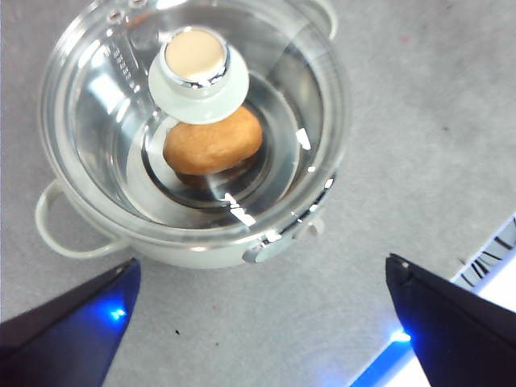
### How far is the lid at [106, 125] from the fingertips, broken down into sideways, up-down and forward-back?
139 mm left, 15 mm up, 210 mm forward

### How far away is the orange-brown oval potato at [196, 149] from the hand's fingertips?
188 mm

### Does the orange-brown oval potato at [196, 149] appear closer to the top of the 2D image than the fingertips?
yes

